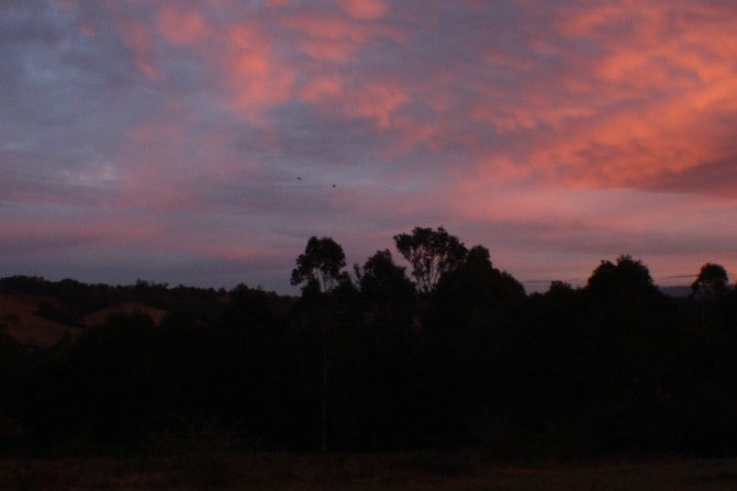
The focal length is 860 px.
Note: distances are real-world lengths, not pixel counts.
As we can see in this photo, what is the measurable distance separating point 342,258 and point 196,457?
66.3 feet

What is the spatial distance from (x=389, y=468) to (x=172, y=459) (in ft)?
19.5

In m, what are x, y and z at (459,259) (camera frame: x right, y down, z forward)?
(5.80, 0.91, 54.87)

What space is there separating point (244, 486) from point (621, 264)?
64.9ft

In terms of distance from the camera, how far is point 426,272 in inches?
2143

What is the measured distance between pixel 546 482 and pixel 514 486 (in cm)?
92

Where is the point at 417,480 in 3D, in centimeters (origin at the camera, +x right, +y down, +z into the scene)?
(116, 551, 2035)

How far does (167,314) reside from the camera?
43622 mm

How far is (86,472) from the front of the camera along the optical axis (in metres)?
22.1

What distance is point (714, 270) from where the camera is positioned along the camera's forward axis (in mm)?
44903

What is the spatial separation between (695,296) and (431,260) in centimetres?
1642

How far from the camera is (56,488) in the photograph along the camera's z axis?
18.7 metres

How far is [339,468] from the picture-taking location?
22.9 meters

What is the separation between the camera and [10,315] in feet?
246

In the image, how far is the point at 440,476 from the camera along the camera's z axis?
2170 cm

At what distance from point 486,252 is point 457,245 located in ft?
6.48

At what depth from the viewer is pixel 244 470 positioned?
73.0 ft

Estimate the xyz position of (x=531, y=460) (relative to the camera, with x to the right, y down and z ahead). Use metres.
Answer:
(4.85, 6.43, 25.92)
